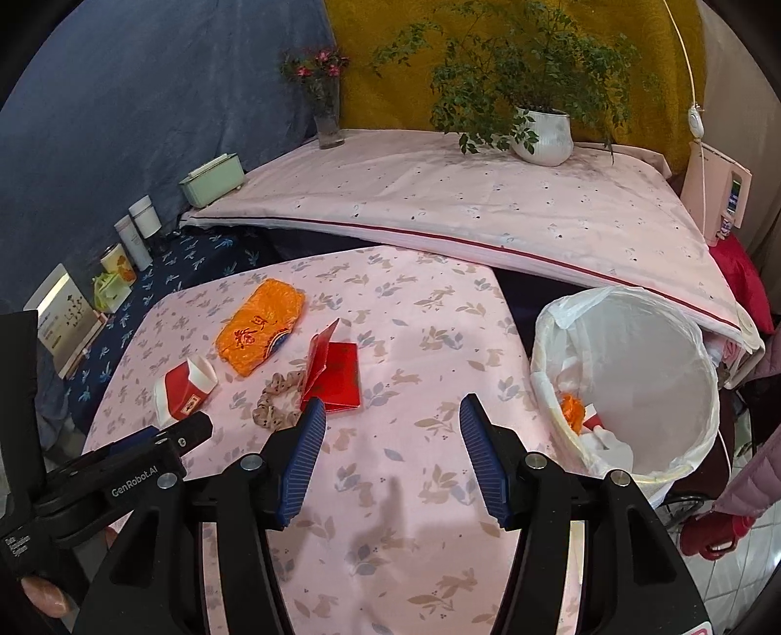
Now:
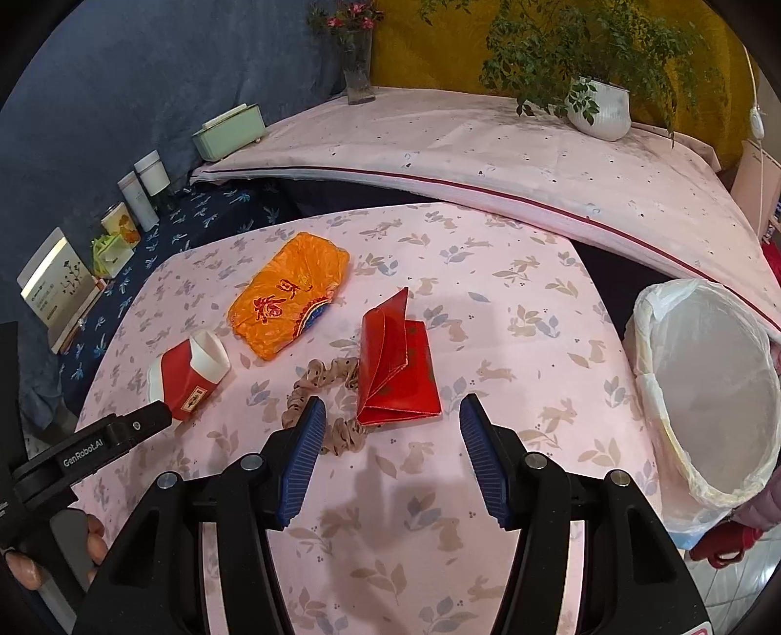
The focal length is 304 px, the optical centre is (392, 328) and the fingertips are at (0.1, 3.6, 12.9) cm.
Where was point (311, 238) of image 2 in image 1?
[276, 283]
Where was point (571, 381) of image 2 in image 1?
[467, 381]
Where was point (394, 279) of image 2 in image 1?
[338, 312]
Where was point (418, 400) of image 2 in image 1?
[343, 397]
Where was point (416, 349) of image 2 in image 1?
[346, 363]
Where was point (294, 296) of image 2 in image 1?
[263, 328]
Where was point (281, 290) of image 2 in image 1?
[254, 324]
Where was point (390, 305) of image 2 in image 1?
[324, 332]
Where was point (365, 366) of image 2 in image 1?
[307, 376]
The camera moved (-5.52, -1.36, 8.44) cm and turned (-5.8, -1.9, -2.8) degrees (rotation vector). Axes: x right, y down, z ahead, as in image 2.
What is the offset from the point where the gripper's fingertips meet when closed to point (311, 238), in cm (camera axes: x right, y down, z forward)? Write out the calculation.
Match in image 1: (276, 283)
Lens distortion: too large to triangulate
Depth ≈ 29.8 cm
Right of the camera ≈ -8.4 cm
Down from the camera ≈ -9.3 cm
From the fingertips = (right, down, depth) − fingertips = (-8.4, -9.3, 29.8) − (0.1, 3.6, 12.9) = (-8.5, -12.9, 16.9) cm
Is that point where the fingertips would close? no
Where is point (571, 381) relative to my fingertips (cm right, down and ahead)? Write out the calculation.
Match in image 1: (467, 381)
Lens distortion: too large to triangulate
Depth ≈ 19.8 cm
Right of the camera ≈ 13.5 cm
Down from the camera ≈ 4.0 cm
From the fingertips = (right, down, depth) − fingertips = (13.5, 4.0, 19.8) − (0.1, 3.6, 12.9) = (13.4, 0.4, 6.9) cm
Is that point where the fingertips would close? no
